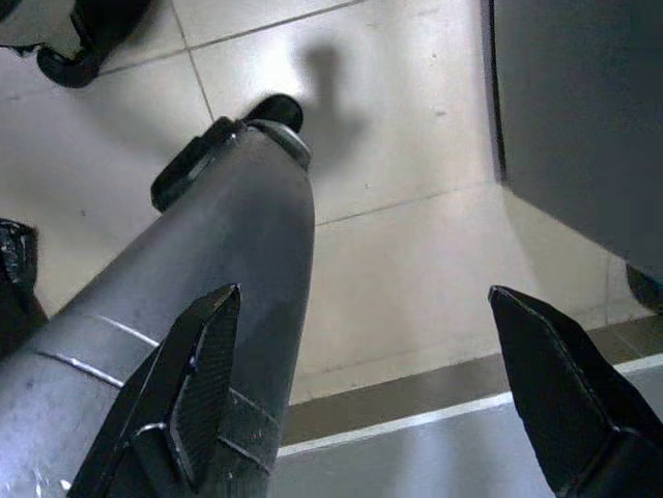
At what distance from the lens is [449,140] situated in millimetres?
621

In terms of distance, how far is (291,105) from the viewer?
565 millimetres

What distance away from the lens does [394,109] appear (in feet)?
1.979

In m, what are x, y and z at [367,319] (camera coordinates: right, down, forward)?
(0.063, 0.137, 0.743)

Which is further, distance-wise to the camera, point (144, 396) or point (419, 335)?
point (419, 335)

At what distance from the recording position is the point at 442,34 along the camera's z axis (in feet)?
1.864

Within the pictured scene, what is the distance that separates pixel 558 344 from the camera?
8.3 centimetres

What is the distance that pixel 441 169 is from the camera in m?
0.639

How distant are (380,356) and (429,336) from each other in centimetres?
9.6

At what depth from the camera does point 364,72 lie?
1.911ft

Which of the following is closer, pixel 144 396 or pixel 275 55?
pixel 144 396

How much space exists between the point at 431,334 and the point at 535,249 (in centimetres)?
23.0

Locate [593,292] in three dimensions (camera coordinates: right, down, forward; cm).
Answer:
(45.3, 8.8, 72.2)

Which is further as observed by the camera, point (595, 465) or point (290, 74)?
point (290, 74)

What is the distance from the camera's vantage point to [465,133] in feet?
2.024

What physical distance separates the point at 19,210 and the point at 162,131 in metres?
0.273

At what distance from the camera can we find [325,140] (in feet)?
2.038

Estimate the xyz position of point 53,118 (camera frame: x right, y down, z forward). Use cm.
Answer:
(-40.3, -17.7, 60.4)

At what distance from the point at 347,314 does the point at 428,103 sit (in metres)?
0.371

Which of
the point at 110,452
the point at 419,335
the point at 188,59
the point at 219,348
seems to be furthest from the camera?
the point at 419,335

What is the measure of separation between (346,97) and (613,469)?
1.899ft

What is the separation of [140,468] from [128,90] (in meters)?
0.630

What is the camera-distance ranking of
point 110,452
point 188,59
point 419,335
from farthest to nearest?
point 419,335
point 188,59
point 110,452
